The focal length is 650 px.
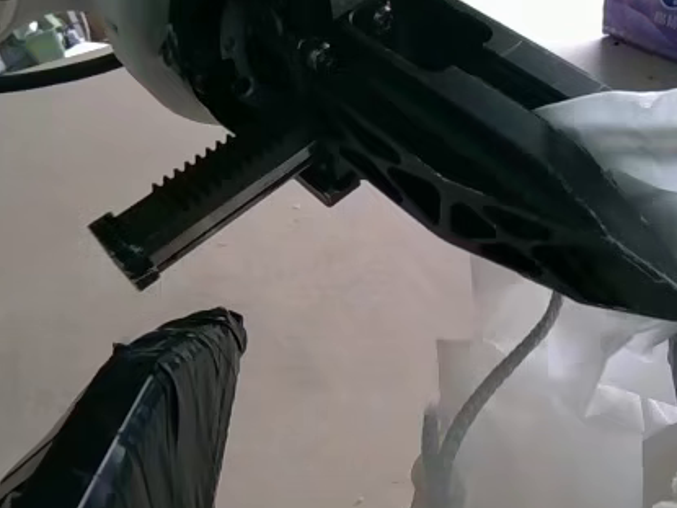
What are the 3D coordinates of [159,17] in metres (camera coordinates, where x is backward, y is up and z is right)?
(-0.124, 0.044, -0.033)

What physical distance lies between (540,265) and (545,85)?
3.0cm

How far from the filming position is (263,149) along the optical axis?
0.388ft

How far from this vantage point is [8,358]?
281 millimetres

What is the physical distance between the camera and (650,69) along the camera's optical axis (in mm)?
382

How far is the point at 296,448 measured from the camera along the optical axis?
215 millimetres

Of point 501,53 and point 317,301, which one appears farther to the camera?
point 317,301

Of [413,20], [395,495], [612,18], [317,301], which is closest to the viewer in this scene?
[413,20]

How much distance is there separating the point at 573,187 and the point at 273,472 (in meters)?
0.154

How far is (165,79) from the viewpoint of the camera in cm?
13.1

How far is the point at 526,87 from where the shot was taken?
0.107m

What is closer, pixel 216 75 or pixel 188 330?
pixel 188 330

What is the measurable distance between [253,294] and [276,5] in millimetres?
186

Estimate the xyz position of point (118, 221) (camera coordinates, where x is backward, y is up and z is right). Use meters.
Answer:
(-0.116, 0.006, -0.038)

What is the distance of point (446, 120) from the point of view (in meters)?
0.099

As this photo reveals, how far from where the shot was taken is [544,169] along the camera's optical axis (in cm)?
9.2

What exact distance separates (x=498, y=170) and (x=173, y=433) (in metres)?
0.057

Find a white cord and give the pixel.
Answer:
(500, 383)
